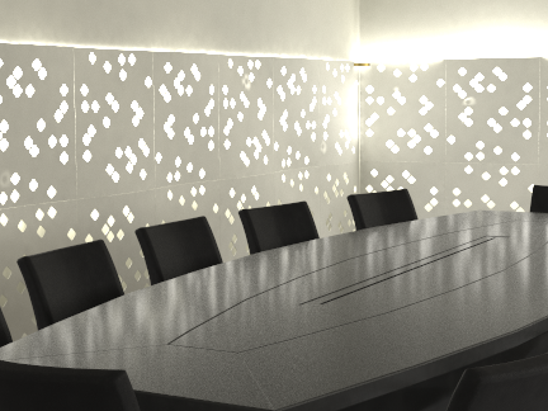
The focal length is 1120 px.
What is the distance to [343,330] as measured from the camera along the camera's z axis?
2.61 metres

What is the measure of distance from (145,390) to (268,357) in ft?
1.13

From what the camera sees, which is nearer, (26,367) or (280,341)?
(26,367)

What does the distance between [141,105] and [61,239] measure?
816mm

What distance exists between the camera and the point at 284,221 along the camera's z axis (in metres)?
4.57

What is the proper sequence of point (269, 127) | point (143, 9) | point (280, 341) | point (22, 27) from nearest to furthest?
point (280, 341) → point (22, 27) → point (143, 9) → point (269, 127)

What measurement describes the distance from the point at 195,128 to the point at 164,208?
1.56 feet

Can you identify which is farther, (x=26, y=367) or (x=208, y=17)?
(x=208, y=17)

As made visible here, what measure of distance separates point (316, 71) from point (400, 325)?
4.29 metres

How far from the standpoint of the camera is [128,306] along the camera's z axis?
2.92 m

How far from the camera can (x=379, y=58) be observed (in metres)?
7.46

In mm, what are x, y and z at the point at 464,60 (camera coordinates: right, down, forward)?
(1190, -906, 7022)

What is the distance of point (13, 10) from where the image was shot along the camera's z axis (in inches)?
178

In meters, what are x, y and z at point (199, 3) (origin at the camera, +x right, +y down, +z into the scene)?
(-0.38, -1.04, 5.75)

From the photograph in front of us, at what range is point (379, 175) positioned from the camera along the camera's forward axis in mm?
7367

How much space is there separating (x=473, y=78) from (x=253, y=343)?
4.83 metres

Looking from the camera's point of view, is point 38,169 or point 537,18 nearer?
point 38,169

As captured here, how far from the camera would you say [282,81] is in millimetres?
6430

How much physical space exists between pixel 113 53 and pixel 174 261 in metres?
1.49

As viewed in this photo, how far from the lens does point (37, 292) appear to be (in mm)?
3123

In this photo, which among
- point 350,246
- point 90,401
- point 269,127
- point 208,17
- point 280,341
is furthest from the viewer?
point 269,127

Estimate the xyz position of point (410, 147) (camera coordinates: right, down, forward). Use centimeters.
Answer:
(88, -37, 725)

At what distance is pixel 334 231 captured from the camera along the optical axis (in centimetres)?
716
